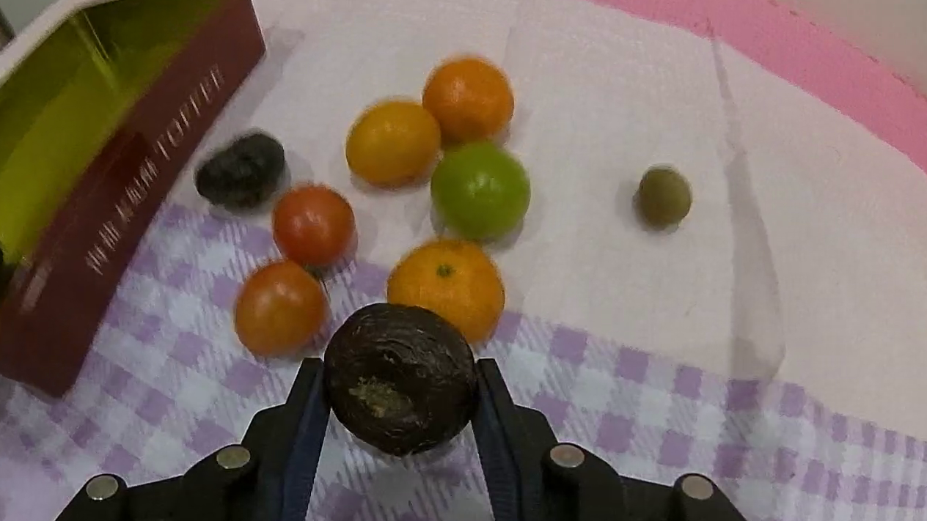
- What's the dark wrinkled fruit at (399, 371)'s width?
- 0.04 m
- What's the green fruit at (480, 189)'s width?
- 0.03 m
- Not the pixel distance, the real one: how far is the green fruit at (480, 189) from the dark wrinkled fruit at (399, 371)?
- 0.07 m
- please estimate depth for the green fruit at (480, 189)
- 0.15 m
